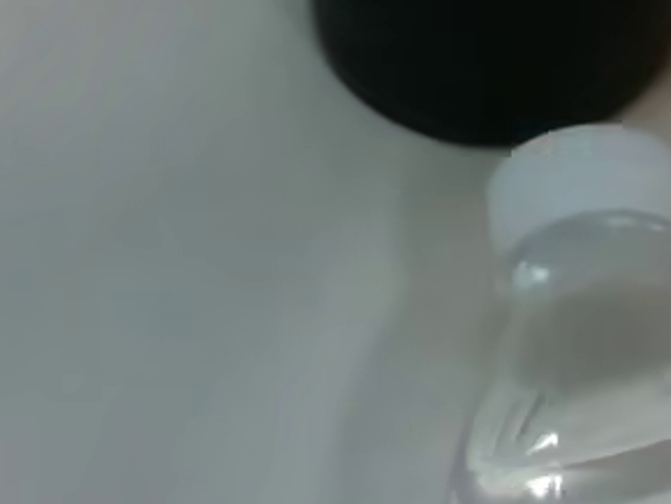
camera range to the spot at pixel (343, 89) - 292mm
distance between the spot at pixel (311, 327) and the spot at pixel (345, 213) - 26mm
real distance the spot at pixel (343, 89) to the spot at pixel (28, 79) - 68mm
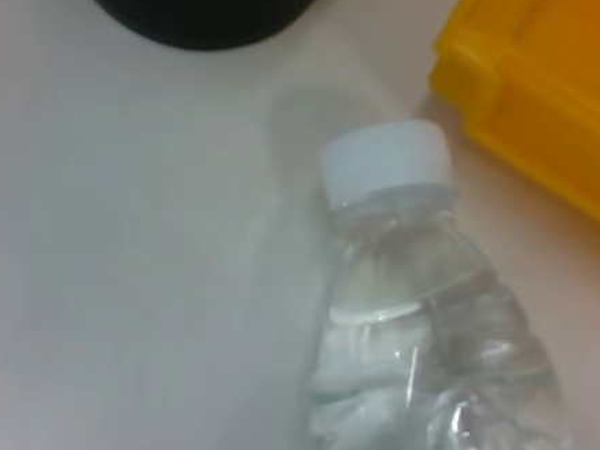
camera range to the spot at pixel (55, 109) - 235mm
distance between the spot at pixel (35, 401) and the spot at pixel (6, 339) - 18mm
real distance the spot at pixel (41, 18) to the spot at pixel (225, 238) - 85mm
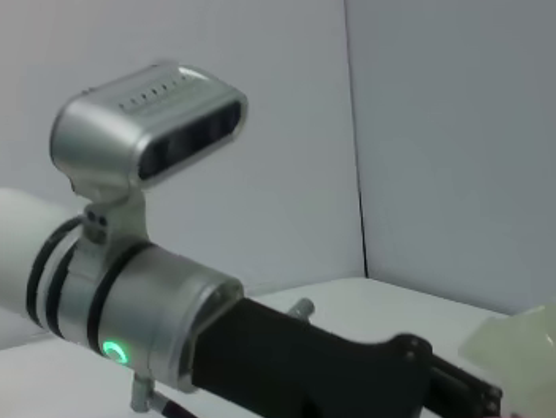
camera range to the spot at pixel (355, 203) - 1014mm
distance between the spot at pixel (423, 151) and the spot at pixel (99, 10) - 323mm
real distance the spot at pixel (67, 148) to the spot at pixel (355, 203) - 641mm
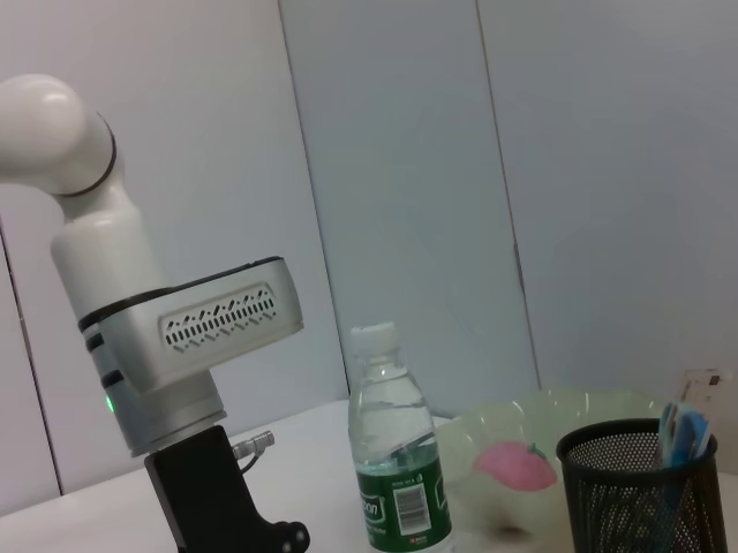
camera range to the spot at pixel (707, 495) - 342mm
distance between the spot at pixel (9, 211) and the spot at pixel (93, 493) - 340mm
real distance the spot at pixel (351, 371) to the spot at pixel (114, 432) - 339mm
